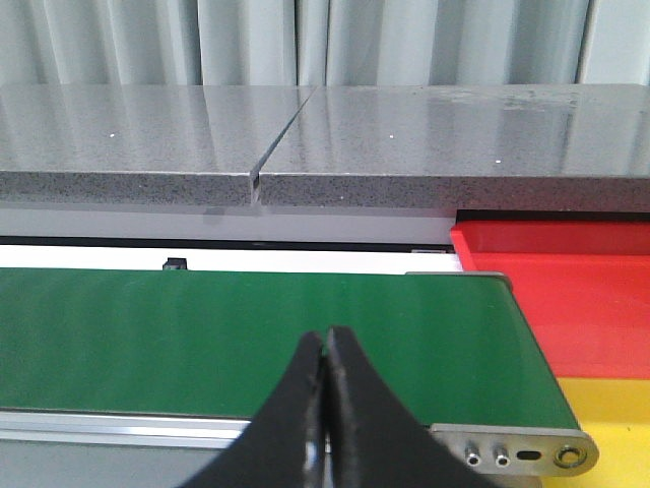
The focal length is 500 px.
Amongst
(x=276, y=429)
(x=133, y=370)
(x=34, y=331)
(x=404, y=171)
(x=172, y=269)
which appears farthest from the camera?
(x=404, y=171)

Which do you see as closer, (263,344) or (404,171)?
(263,344)

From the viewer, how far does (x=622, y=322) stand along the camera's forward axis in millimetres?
445

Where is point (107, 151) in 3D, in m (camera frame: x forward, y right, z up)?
(0.622, -0.265, 0.099)

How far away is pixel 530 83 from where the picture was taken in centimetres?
110.9

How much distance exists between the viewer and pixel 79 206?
1.917 feet

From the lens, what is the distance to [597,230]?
539 millimetres

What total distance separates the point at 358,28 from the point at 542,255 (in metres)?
0.709

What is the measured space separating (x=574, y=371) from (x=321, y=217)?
304 millimetres

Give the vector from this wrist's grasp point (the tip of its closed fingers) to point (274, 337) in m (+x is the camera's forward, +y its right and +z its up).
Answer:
(0.205, -0.033, -0.035)

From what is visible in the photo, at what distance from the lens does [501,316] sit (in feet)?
1.105

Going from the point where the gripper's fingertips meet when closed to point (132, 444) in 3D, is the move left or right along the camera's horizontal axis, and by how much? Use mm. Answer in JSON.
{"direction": "left", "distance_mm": 104}

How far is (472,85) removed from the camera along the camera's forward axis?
1078mm

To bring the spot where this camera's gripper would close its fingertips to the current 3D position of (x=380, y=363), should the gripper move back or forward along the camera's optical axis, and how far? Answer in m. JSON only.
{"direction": "forward", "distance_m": 0.179}

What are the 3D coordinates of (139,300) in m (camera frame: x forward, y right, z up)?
(0.362, -0.131, -0.049)

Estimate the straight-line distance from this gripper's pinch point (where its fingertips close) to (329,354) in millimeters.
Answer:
19

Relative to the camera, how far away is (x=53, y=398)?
0.277 meters

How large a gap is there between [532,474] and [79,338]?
0.906ft

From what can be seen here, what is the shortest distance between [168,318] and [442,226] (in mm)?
333

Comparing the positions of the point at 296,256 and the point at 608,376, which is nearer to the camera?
the point at 608,376

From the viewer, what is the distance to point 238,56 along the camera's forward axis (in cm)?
112.6

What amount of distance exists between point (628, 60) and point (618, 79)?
1.60 inches

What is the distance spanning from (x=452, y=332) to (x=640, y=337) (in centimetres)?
21.4

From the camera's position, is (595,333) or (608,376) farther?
(595,333)

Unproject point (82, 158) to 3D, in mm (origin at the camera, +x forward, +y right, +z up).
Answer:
(599, -284, 88)

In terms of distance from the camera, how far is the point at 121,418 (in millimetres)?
265

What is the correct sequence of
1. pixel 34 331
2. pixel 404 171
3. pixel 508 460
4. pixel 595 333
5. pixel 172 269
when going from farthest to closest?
pixel 404 171, pixel 595 333, pixel 172 269, pixel 34 331, pixel 508 460
